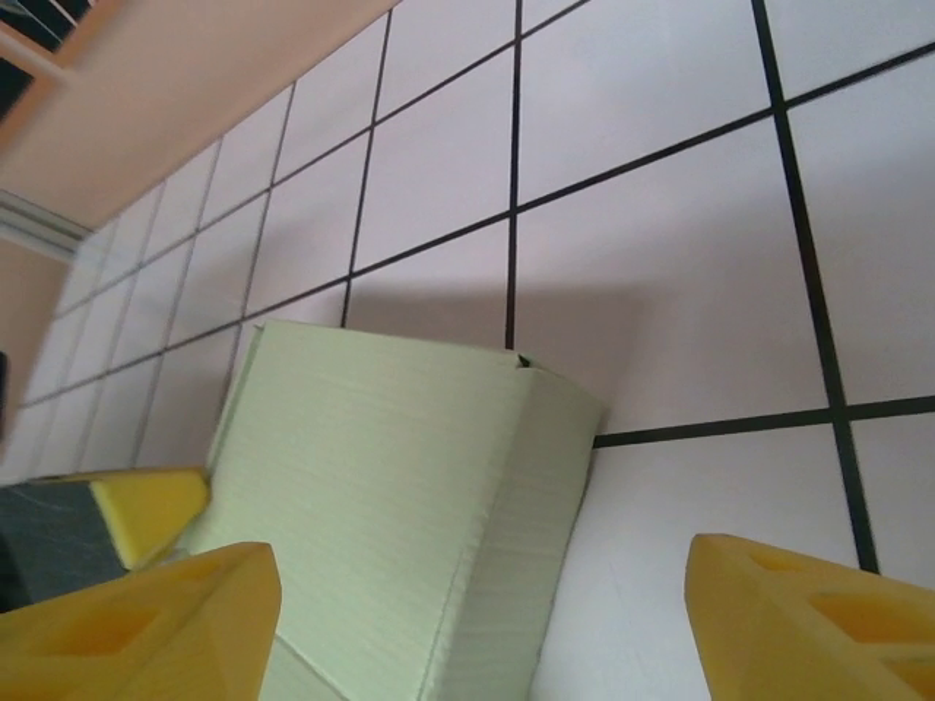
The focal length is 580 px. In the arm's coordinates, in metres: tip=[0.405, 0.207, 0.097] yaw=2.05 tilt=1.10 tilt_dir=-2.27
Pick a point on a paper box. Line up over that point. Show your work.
Paper box: at (411, 473)
Spot straight below the gripper: (672, 606)
Error right in the picture ~ -0.053 m
Error up in the picture ~ 0.037 m
Picture right, in the arm's axes = (cos(yaw), sin(yaw)) = (cos(2.05), sin(2.05)) = (-0.461, 0.887)
Picture up, in the arm's axes = (-sin(yaw), cos(yaw)) = (-0.887, -0.461)
Move = error right * picture right + error up * picture up = -0.053 * (-0.461, 0.887) + 0.037 * (-0.887, -0.461) = (-0.008, -0.064) m
Target = tip + move = (0.405, 0.207) + (-0.008, -0.064) = (0.397, 0.143) m
Distance to move = sqrt((-0.008)**2 + (-0.064)**2) = 0.064 m
Lined up already (within 0.02 m)? 0.064 >= 0.02, so no
